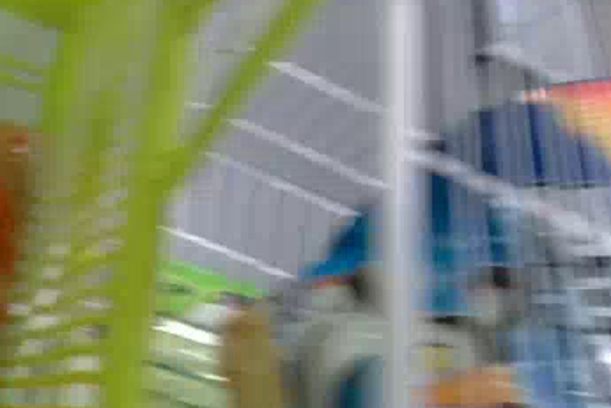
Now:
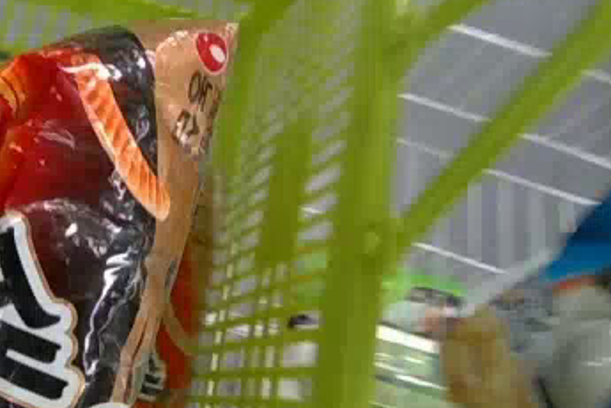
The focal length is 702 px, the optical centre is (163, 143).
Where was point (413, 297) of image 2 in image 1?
[213, 299]
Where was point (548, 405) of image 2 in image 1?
[295, 386]
